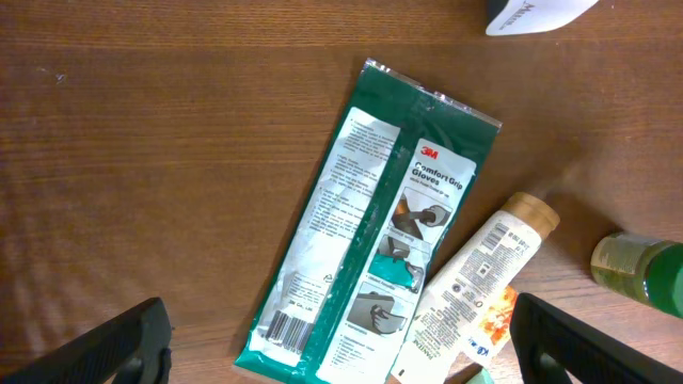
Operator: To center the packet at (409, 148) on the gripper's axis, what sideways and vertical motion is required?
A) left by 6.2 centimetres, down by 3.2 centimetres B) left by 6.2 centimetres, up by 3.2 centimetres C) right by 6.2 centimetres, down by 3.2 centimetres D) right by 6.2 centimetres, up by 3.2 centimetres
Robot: C
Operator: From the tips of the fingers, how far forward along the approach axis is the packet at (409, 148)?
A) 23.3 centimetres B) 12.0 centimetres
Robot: A
